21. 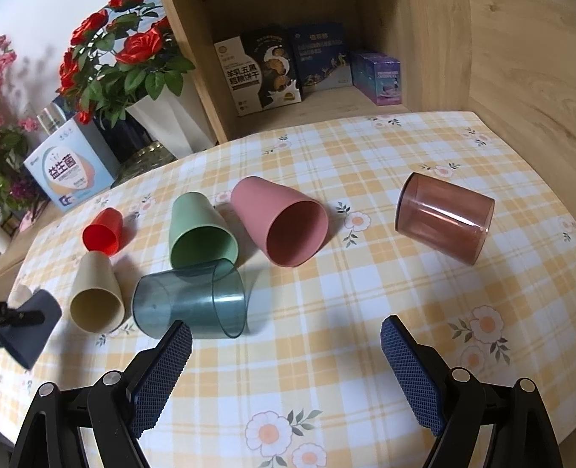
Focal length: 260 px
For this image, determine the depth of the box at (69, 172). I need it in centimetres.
53.6 centimeters
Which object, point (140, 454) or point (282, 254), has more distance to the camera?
Point (282, 254)
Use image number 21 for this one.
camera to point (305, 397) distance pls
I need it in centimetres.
17.8 centimeters
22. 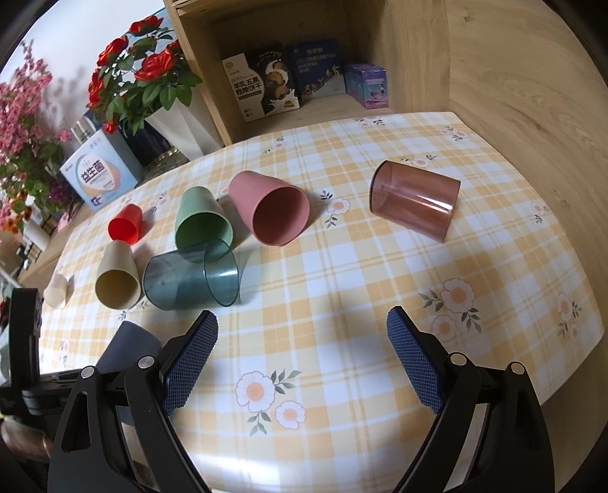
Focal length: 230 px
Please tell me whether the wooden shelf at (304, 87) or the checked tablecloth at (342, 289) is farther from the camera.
The wooden shelf
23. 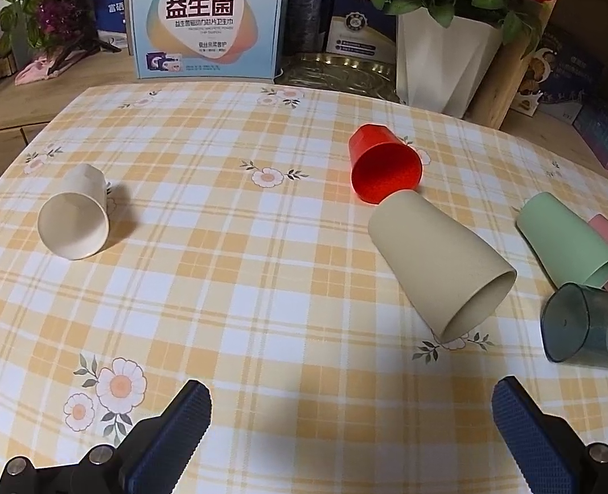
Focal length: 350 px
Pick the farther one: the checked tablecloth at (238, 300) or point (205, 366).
The checked tablecloth at (238, 300)
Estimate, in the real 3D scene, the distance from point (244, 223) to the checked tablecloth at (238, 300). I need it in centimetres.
7.5 centimeters
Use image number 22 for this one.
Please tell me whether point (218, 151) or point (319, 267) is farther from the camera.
Point (218, 151)
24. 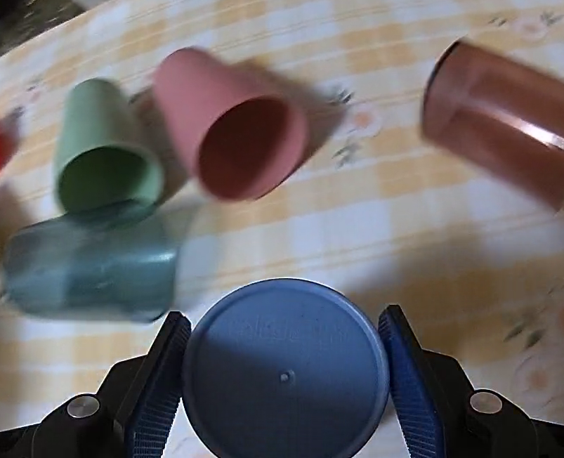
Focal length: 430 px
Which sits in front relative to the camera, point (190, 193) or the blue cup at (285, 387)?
The blue cup at (285, 387)
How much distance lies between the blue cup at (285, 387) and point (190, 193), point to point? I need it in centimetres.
20.2 centimeters
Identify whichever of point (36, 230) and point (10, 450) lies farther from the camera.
Point (36, 230)
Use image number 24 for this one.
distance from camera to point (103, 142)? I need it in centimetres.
23.3 centimeters
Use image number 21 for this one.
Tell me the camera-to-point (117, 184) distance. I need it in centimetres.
57.8 centimeters
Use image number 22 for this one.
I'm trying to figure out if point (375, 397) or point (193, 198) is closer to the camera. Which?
Point (375, 397)
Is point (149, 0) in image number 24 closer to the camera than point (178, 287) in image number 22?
No
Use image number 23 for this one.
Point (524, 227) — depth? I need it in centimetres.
30.1 centimeters
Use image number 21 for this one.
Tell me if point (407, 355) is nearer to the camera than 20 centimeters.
Yes
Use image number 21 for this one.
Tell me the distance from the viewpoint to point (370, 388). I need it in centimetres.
17.1 centimeters
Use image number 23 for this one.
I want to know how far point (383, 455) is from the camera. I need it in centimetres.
18.1 centimeters
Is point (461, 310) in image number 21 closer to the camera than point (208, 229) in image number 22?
Yes
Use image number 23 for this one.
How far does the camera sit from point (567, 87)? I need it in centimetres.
58.9 centimeters
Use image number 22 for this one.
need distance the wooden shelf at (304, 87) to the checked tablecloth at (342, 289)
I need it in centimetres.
66.7 centimeters
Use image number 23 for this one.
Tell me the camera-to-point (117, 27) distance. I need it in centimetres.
64.8 centimeters
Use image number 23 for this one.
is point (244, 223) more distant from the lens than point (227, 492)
Yes
